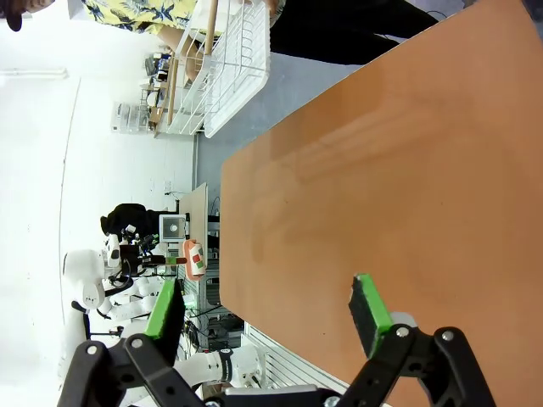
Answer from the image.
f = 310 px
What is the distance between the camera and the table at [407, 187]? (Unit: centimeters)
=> 42.6
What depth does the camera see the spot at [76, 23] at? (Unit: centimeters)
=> 241.2
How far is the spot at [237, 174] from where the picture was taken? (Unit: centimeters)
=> 109.6
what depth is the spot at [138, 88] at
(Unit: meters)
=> 3.420
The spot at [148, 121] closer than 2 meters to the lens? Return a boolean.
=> false
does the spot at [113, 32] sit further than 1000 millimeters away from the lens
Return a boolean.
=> true
